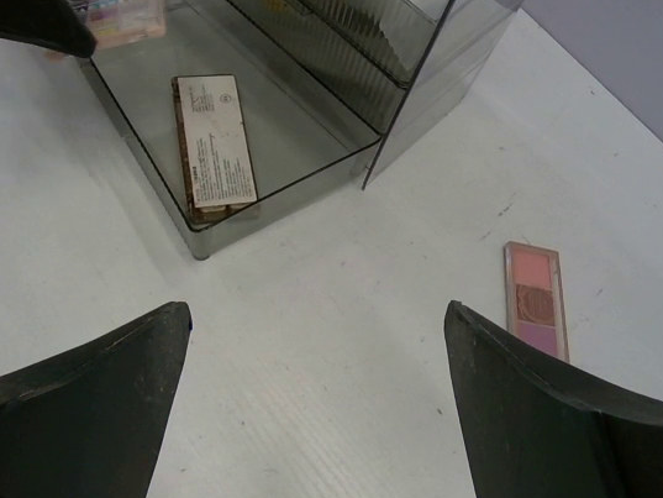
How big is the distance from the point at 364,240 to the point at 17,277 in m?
0.243

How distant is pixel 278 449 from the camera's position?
0.991 ft

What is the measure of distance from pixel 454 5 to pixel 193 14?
289mm

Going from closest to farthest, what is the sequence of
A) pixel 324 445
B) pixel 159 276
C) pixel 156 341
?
pixel 156 341 < pixel 324 445 < pixel 159 276

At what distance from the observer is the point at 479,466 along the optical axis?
0.374ft

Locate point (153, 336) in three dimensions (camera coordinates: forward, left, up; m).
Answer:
(0.122, 0.045, -0.022)

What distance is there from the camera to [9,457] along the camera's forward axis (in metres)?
0.069

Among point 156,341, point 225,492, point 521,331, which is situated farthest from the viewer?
point 521,331

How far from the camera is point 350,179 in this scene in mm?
400

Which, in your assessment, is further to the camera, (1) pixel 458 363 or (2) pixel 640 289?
(2) pixel 640 289

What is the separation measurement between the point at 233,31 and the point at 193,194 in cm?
17.8

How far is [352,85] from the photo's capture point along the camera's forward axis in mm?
350

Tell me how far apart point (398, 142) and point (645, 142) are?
30.4 centimetres

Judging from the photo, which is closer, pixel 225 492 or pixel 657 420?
pixel 657 420

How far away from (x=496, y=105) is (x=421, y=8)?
239 mm

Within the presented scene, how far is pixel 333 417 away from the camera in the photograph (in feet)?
1.043

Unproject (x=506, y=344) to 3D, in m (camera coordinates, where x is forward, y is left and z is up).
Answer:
(0.108, -0.039, -0.021)

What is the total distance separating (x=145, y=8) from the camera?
313 mm

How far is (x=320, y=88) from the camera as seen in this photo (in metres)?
0.385

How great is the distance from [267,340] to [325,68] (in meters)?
0.202

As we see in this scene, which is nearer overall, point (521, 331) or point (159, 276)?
point (159, 276)

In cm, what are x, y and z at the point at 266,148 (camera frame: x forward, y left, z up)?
(40.1, 5.4, 8.2)

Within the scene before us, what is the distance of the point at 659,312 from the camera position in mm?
412
